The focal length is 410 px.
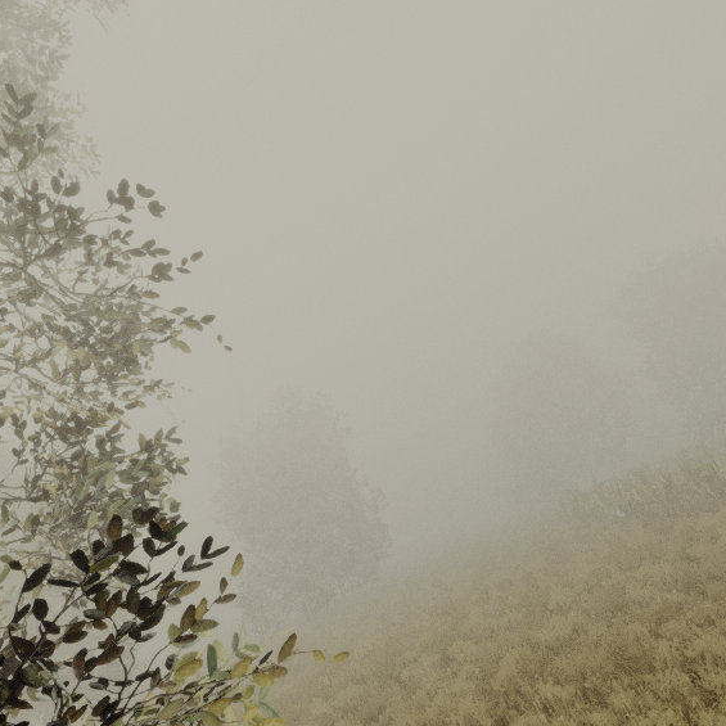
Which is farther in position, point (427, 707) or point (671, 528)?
point (671, 528)

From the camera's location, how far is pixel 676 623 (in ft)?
21.5

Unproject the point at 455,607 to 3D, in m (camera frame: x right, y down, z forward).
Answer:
(3.26, 8.63, 14.13)

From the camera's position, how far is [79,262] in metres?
3.95

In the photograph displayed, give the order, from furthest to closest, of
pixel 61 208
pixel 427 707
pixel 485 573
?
pixel 485 573 → pixel 427 707 → pixel 61 208

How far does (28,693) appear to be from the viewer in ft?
12.6

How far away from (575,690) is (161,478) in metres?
6.59

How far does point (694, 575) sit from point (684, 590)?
372 mm

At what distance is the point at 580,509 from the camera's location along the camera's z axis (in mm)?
21604

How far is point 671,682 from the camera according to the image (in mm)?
5068

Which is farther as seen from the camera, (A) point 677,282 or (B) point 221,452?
(A) point 677,282

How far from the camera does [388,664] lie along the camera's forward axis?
32.7ft

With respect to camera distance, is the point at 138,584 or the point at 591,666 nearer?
the point at 138,584

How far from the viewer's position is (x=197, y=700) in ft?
9.97

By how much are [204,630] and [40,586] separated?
9.90 ft

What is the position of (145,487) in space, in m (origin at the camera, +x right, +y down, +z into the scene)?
(-2.61, 1.51, 4.90)

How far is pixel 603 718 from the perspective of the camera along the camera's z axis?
503cm

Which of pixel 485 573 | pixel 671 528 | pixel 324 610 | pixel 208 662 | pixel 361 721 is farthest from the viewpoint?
pixel 324 610

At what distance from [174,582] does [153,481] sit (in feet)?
8.80

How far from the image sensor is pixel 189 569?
2.61 meters

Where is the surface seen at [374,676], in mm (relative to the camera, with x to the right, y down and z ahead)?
(309, 8424, 10695)
